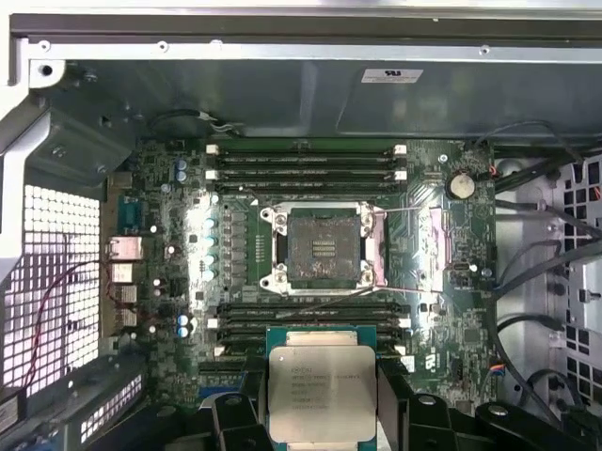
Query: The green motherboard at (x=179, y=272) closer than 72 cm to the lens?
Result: Yes.
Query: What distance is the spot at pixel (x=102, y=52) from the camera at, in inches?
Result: 6.2 in.
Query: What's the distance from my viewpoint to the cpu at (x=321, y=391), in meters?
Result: 0.143 m.
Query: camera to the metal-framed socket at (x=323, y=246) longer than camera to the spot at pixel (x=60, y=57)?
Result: Yes.
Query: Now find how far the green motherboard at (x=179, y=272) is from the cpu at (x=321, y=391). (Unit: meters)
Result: 0.195 m.
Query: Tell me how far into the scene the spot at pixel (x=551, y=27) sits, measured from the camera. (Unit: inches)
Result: 6.3 in.
